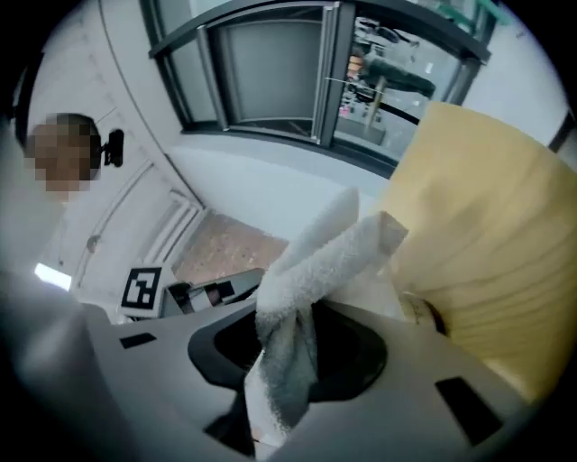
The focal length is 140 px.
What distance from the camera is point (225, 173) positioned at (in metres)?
1.06

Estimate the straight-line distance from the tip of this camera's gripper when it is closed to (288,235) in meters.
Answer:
1.49

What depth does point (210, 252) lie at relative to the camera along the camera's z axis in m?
1.69

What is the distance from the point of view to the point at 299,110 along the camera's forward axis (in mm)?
847

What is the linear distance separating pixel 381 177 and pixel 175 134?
6.576ft

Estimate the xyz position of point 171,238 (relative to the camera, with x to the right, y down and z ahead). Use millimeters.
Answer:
(-1535, 87, 1484)

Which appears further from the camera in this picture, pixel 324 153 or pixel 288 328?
pixel 324 153

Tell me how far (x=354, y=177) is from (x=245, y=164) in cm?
72.5

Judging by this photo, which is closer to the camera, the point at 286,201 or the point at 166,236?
the point at 286,201

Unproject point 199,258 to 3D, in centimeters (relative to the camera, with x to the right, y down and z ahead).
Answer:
(-119.1, 35.7, 164.0)

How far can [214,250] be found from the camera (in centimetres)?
169.5

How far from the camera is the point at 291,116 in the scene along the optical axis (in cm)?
91.0

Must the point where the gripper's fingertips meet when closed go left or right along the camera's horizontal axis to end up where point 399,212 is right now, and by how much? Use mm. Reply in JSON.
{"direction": "right", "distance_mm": 266}

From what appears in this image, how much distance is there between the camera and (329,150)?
2.637 ft

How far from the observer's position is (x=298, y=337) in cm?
7.6

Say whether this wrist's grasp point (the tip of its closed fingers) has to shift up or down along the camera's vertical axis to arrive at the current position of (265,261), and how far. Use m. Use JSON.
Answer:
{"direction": "down", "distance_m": 0.306}

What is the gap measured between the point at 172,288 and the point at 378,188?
0.94 meters

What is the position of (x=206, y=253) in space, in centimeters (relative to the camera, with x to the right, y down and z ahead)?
(-109.5, 28.4, 167.8)

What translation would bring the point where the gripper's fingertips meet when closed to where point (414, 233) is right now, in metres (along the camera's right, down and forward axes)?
(0.237, -0.051, 0.090)

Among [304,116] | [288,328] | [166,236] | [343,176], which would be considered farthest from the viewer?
[166,236]

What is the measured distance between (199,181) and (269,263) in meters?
1.28

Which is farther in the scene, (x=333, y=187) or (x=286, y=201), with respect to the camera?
(x=286, y=201)

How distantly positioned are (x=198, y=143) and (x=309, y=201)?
1.10m

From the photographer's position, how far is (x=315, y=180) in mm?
755

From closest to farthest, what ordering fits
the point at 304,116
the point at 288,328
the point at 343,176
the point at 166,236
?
the point at 288,328 → the point at 343,176 → the point at 304,116 → the point at 166,236

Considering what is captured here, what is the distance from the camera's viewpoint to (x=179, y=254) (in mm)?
1652

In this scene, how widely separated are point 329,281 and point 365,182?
842 mm
